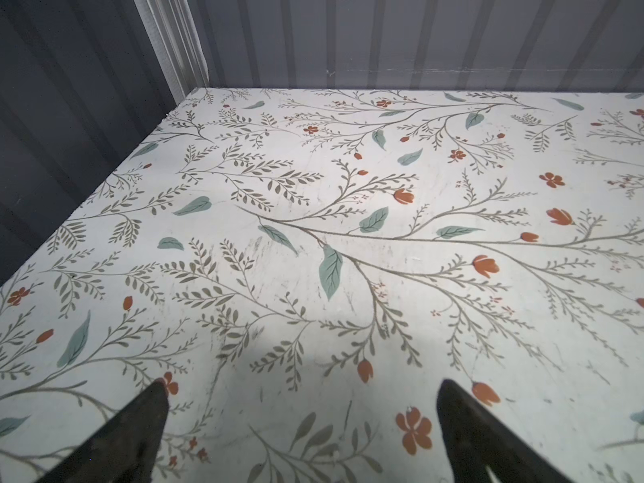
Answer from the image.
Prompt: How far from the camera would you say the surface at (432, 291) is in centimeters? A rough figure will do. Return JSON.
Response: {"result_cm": 17}

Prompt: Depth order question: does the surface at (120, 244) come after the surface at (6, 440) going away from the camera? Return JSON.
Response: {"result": true}

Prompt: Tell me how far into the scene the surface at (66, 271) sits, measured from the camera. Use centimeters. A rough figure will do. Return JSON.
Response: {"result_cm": 19}

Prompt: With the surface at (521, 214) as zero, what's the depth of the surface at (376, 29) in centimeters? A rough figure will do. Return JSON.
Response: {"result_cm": 13}

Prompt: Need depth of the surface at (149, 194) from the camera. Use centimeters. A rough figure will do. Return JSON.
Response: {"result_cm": 24}

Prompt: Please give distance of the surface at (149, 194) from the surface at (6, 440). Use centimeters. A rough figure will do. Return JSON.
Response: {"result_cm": 17}

